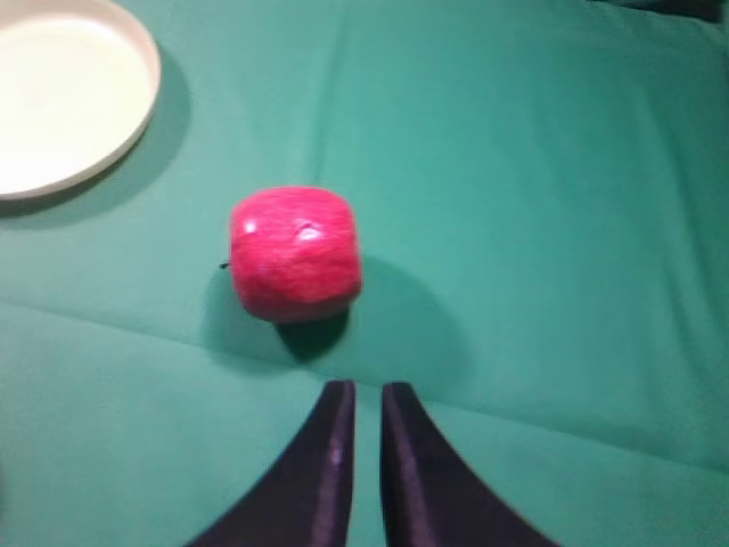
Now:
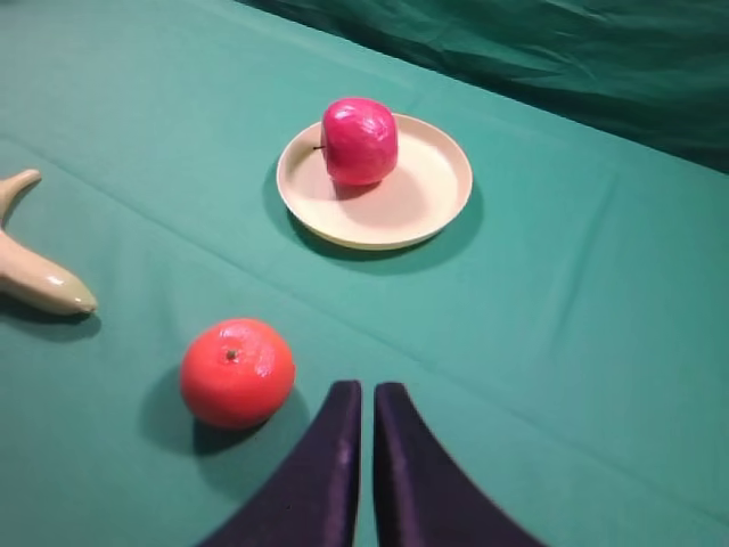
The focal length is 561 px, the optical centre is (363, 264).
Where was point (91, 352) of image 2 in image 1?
out of view
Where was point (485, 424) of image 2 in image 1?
[231, 381]
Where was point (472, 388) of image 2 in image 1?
[209, 340]
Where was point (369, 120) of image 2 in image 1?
out of view
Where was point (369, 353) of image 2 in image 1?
[66, 339]
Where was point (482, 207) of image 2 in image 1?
[187, 89]
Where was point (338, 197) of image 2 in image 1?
out of view
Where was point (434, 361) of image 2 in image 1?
[156, 321]
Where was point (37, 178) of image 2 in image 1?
out of view
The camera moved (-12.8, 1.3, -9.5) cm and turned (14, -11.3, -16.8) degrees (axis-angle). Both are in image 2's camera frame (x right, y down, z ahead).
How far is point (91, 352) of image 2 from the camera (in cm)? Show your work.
Same point in image 1: out of view, so can't triangulate
Depth ≈ 43.5 cm
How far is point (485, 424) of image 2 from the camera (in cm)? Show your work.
Same point in image 1: (231, 381)
Lens distortion: small
Without the rotation = (231, 381) rotated by (-14, 11.3, 16.8) degrees = (288, 496)
Disparity in x = 288 - 485 = -197 px
Pixels from centre = 288 - 363 = -75 px
Depth = (focal length * move right - pixels from centre * move ahead) / disparity = (561 * (-12.8) - (-75) * (-9.5)) / (-197) = (-7180.8 - 712.5) / (-197) = -7893.3 / (-197) = 40.1 cm
